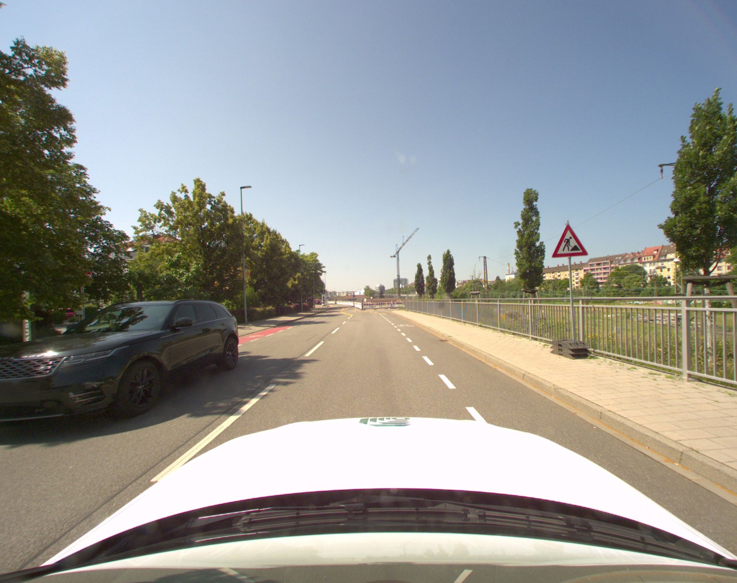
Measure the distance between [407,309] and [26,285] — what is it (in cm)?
3363

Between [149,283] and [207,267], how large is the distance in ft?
15.1

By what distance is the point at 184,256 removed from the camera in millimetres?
24514

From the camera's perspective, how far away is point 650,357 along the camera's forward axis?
21.0ft

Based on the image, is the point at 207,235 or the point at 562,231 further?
the point at 207,235

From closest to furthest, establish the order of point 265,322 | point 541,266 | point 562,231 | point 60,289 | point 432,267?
point 562,231
point 60,289
point 541,266
point 265,322
point 432,267

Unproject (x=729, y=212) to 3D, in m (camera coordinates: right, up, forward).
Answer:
(6.64, 1.43, 5.48)

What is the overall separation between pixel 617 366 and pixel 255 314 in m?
24.8

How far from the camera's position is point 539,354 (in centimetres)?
720

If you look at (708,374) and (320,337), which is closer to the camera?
(708,374)

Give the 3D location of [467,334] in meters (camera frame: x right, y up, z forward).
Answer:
(3.87, -1.64, 11.83)

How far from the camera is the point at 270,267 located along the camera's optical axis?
35.8 meters

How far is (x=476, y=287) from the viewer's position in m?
20.2

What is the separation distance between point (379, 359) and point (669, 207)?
277 inches

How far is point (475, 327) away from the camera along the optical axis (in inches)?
557

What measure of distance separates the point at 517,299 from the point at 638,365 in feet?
16.1

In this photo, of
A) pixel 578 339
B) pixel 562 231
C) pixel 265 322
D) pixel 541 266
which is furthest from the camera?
pixel 265 322

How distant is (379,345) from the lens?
1061 centimetres

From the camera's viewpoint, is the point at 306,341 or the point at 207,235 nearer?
the point at 306,341

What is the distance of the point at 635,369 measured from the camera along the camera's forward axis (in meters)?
5.36

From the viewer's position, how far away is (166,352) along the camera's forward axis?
5141mm

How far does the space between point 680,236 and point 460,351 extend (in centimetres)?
545

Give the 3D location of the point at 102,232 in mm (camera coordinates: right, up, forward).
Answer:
(-13819, 3003, 16845)
